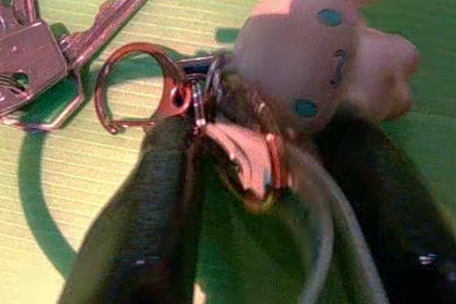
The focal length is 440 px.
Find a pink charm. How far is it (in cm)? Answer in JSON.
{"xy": [314, 65], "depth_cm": 8.6}
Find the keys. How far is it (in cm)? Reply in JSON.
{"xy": [10, 49], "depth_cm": 11.2}
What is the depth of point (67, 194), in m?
0.11
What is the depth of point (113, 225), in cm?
6.6
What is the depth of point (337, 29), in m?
0.09
